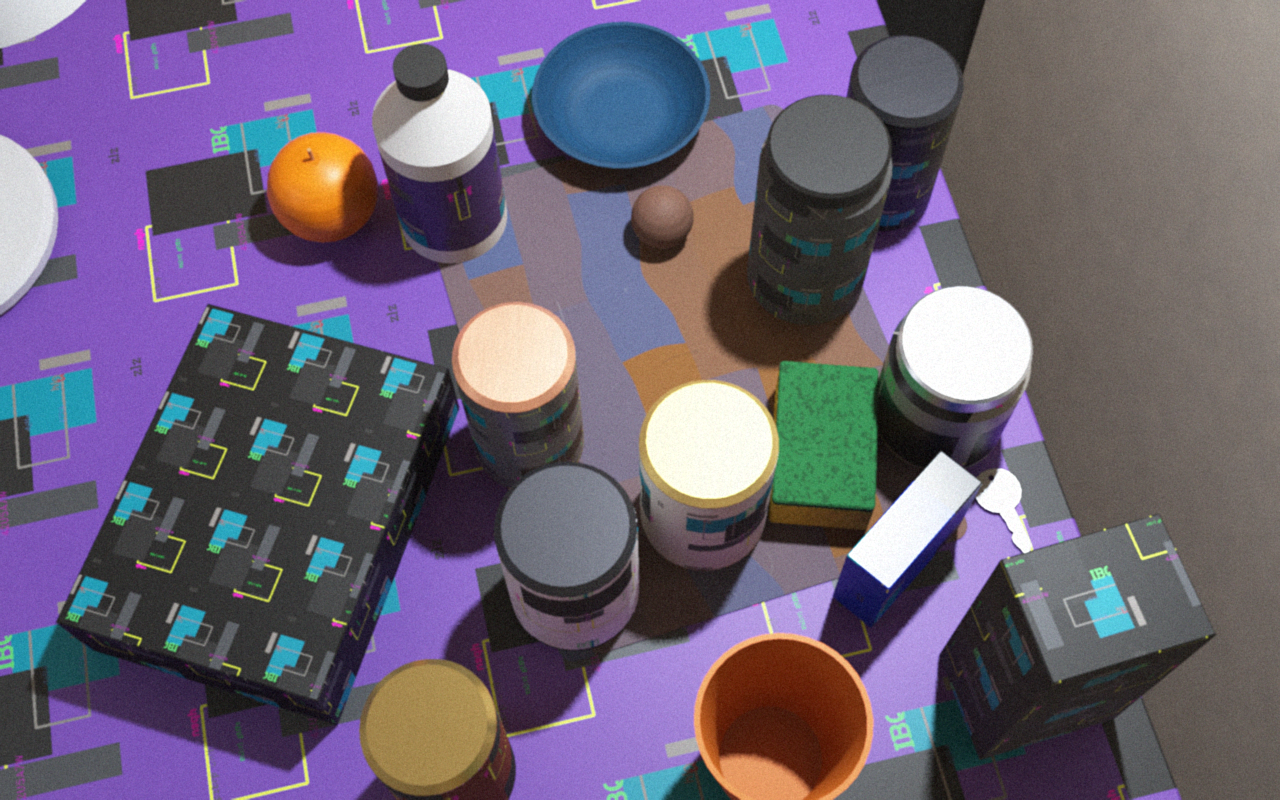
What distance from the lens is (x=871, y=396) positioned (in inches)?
34.73

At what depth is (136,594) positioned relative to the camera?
0.81 meters

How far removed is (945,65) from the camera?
87.8cm

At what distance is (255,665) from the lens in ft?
2.62

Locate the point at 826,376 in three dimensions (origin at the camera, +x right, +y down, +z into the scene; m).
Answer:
(0.110, -0.014, 0.888)

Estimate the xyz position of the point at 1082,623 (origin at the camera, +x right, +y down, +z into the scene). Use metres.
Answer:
(0.203, 0.102, 0.688)

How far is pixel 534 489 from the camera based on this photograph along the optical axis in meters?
0.78

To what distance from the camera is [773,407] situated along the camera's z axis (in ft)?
3.02

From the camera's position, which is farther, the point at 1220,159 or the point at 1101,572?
the point at 1220,159

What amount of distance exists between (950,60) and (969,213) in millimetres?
1004

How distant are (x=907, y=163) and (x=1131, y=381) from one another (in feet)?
2.26

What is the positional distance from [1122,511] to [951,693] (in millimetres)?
812

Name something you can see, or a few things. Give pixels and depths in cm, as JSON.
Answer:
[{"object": "bottle", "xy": [440, 158], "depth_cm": 86.2}, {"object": "box", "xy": [905, 539], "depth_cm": 80.6}]

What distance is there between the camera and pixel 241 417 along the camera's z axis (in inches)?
33.80

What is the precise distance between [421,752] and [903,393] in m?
0.33

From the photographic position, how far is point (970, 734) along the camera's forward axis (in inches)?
32.80

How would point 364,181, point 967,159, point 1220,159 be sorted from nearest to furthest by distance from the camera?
point 364,181 < point 1220,159 < point 967,159
